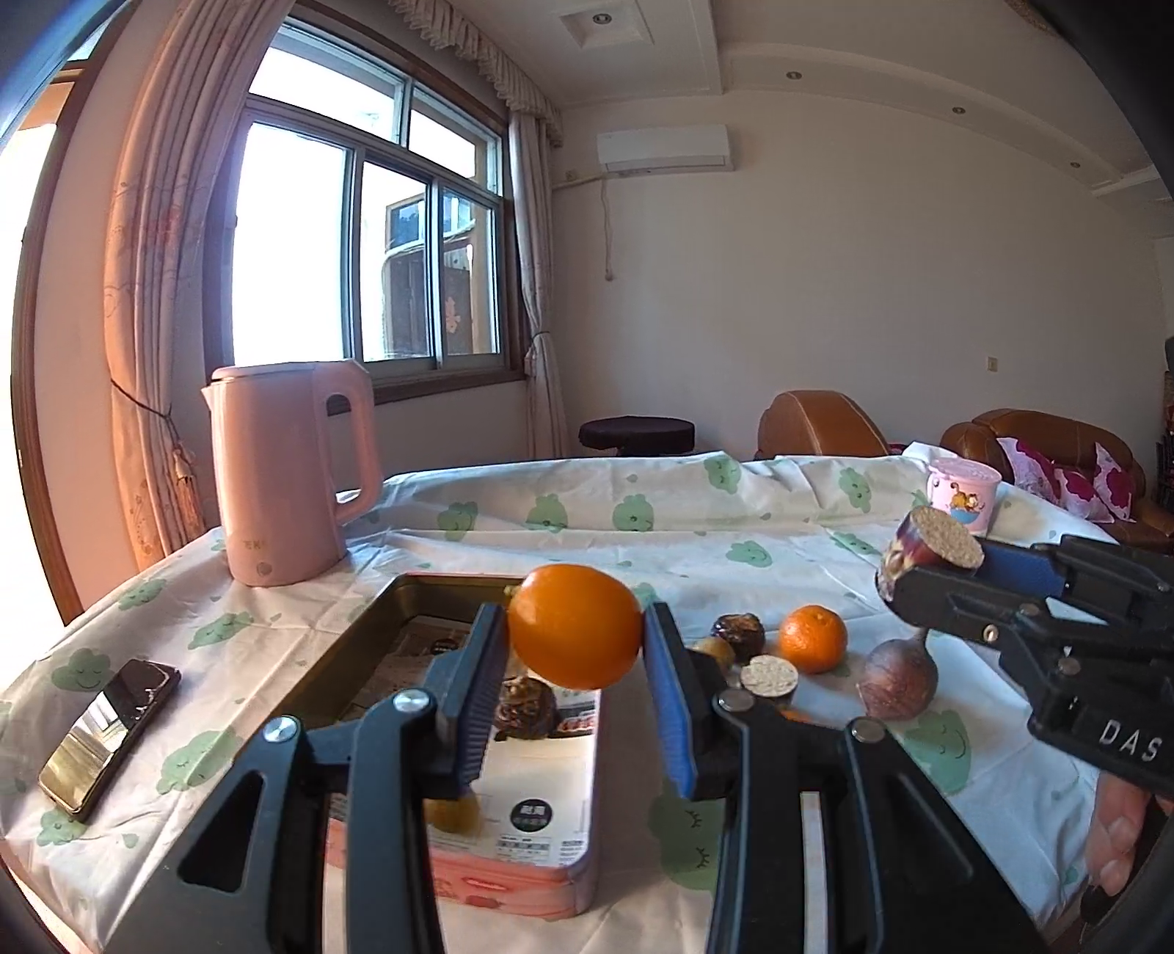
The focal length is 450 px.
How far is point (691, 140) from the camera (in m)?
1.88
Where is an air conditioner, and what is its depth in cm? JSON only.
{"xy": [674, 147], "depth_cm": 192.8}
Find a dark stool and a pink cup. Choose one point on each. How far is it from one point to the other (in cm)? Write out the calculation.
Dark stool: pixel (633, 435), depth ~ 212.2 cm
Pink cup: pixel (955, 481), depth ~ 36.9 cm
Gap in the image plane ~ 33.0 cm
Depth gap = 212.2 - 36.9 = 175.3 cm
Total distance = sqrt(gap in the image plane**2 + depth gap**2) = sqrt(33.0**2 + 175.3**2) = 178.4 cm
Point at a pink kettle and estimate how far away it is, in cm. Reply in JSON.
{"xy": [283, 514], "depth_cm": 36.7}
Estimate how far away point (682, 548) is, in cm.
43.1
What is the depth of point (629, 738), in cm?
20.8
